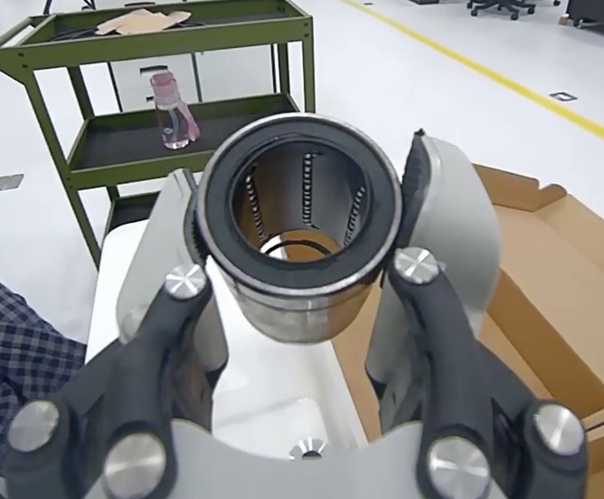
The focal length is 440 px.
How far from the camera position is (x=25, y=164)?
203.9 cm

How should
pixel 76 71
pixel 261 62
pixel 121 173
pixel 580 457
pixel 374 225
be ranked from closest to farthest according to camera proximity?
pixel 580 457, pixel 374 225, pixel 121 173, pixel 76 71, pixel 261 62

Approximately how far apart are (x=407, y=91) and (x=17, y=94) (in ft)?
8.103

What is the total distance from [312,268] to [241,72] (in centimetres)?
205.3

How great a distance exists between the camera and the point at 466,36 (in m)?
3.114

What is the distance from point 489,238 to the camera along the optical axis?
99 mm

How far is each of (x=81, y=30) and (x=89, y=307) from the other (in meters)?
0.817

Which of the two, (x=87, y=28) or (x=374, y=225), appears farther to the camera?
(x=87, y=28)

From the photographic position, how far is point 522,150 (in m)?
1.877

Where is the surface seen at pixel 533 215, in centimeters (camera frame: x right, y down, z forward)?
(34.6, -4.8, 63.2)

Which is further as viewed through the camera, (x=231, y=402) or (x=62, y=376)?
(x=62, y=376)

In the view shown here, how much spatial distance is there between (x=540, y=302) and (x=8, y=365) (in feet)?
2.386

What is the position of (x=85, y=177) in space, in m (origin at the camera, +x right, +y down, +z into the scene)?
(-0.550, -0.177, 1.084)

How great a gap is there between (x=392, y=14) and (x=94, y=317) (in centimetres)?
393.7

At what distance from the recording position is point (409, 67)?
8.778 ft

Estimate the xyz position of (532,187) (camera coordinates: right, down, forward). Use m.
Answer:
(0.338, -0.089, 0.616)

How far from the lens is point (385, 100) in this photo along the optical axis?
2.327 m

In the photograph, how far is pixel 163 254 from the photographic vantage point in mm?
102

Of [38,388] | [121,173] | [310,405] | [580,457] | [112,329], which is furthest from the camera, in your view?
[121,173]

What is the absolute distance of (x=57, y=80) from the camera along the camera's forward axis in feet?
9.391

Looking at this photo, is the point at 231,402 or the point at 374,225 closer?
the point at 374,225

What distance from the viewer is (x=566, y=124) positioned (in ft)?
6.624

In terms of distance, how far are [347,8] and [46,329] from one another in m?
4.018
